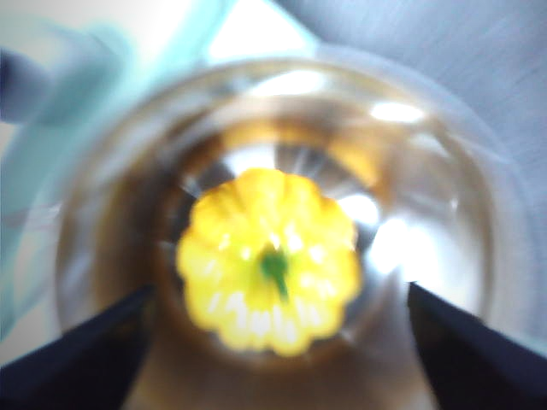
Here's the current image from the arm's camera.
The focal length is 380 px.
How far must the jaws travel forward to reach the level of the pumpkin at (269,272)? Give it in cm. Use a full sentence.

Moving straight along its axis, the tool tip reaches the level of the pumpkin at (269,272) after 3.0 cm.

